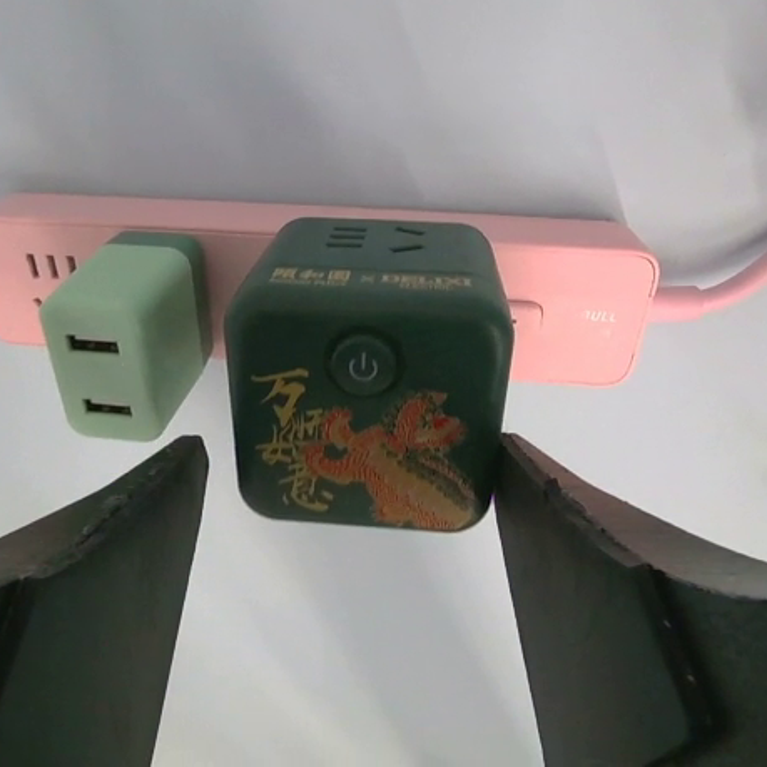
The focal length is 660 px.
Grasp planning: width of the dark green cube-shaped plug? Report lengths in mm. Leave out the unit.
55
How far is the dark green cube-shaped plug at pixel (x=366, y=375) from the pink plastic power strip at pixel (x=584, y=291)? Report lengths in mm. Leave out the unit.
98
